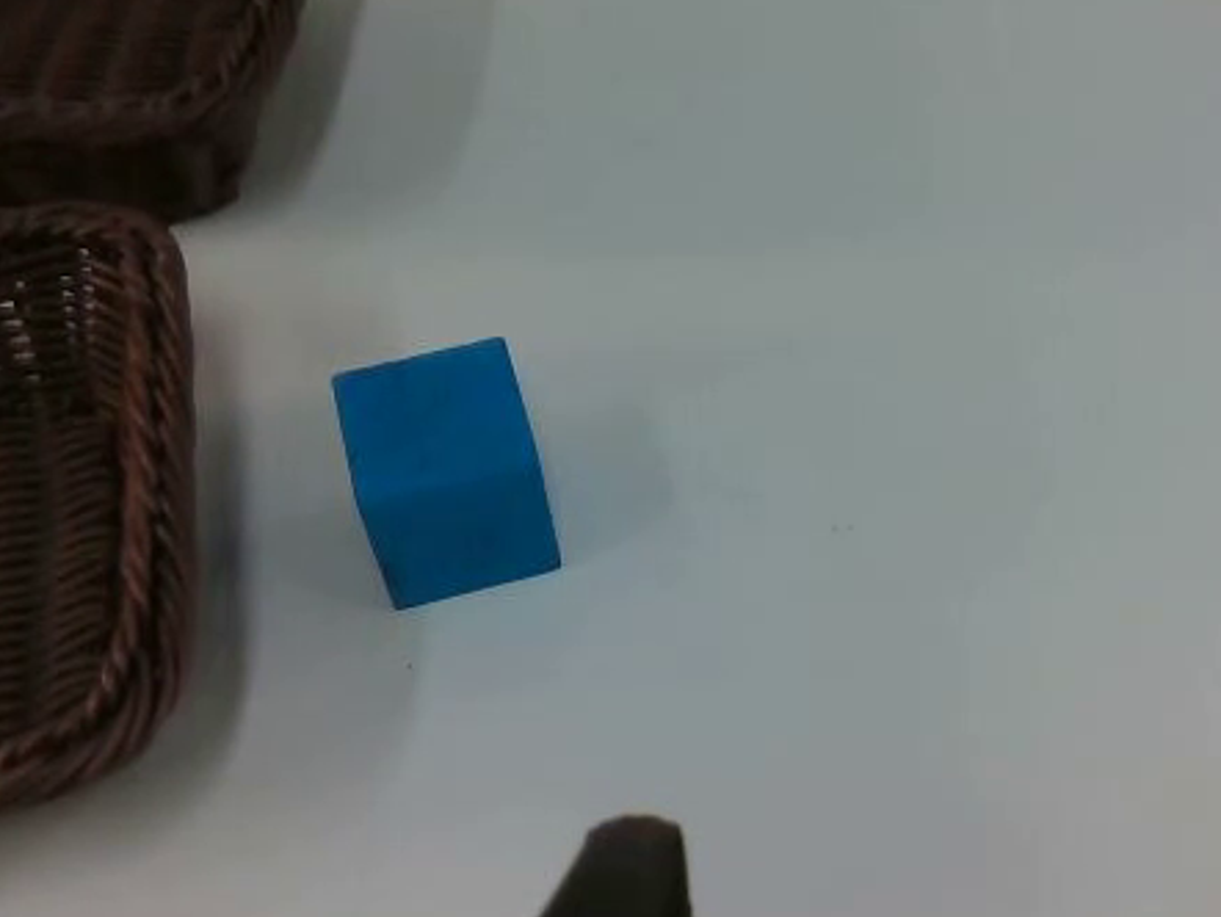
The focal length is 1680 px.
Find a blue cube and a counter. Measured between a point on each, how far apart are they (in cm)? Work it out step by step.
Blue cube: at (448, 470), depth ~ 44.2 cm
Counter: at (1125, 457), depth ~ 50.1 cm
Difference in the image plane ~ 19.0 cm
Depth difference = 50.1 - 44.2 = 5.9 cm
Total distance = sqrt(difference in the image plane**2 + depth difference**2) = sqrt(19.0**2 + 5.9**2) = 19.9 cm
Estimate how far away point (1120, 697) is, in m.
0.448
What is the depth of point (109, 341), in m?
0.491
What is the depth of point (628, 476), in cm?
50.2
